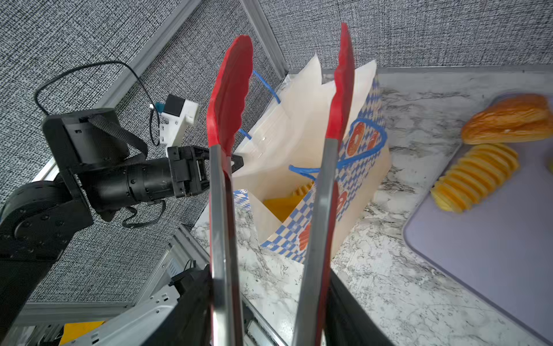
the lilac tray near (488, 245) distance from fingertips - 0.437 m
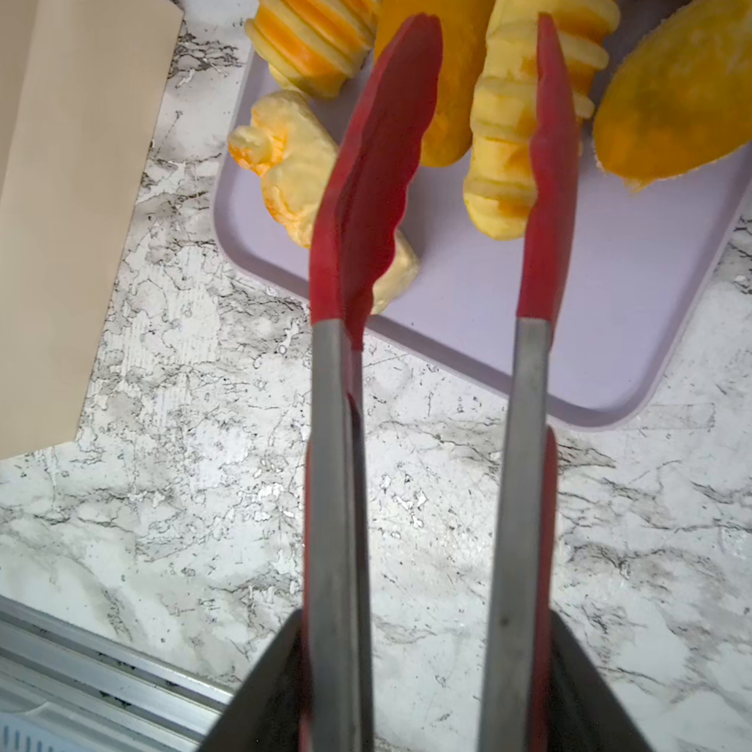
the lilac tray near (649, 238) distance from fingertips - 0.223 m
